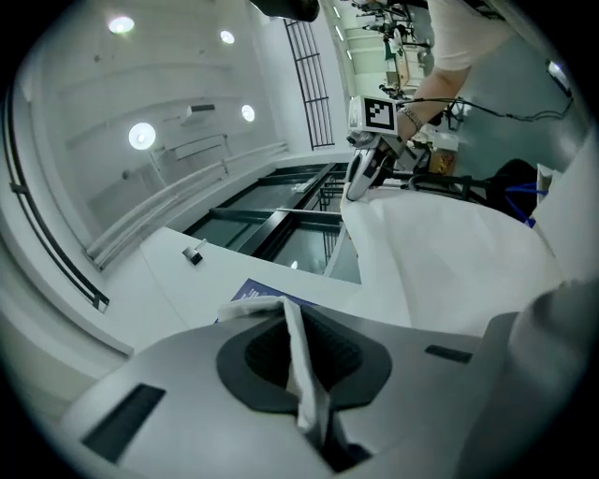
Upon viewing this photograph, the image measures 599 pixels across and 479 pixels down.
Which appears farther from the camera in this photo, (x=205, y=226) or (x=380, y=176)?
(x=205, y=226)

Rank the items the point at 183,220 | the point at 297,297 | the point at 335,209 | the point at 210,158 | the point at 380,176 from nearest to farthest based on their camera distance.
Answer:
the point at 380,176, the point at 297,297, the point at 335,209, the point at 183,220, the point at 210,158

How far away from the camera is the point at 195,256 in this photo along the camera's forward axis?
0.89m

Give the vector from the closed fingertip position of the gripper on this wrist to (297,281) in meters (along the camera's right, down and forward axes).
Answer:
(-0.012, 0.154, 0.535)

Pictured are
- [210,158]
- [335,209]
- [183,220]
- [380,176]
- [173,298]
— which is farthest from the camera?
[210,158]

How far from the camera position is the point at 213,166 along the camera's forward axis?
2.77m

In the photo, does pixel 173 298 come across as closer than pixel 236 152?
Yes

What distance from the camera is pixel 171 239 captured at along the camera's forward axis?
1347 millimetres

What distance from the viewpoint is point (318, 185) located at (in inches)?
95.78

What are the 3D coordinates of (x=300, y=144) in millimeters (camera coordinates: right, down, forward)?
(101, -3286, 4527)

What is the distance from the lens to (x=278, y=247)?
4.978 feet

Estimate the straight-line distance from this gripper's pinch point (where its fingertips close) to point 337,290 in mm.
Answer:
513

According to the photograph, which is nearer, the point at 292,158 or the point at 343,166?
the point at 343,166

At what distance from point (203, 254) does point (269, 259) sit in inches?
24.39

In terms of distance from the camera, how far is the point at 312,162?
3.81 meters

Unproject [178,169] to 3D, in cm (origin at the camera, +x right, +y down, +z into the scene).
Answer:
(-259.7, -145.8, 236.7)

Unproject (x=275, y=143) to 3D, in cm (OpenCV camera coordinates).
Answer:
(-80.0, -333.4, 450.6)

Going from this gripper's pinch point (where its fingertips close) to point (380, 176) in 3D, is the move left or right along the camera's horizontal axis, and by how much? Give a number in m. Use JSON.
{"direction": "right", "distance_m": 0.157}

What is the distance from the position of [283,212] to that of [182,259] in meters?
1.21

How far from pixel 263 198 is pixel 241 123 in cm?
272.5

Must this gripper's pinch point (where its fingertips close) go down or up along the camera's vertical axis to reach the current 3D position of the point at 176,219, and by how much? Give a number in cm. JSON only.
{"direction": "up", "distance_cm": 37.1}

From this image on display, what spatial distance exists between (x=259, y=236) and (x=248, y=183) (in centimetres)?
273.2

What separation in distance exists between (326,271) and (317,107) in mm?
5075

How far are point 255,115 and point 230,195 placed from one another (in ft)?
9.77

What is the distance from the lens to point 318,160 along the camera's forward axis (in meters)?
3.70

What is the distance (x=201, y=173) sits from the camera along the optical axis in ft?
8.55

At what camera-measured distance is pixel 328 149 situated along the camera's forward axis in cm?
416.7
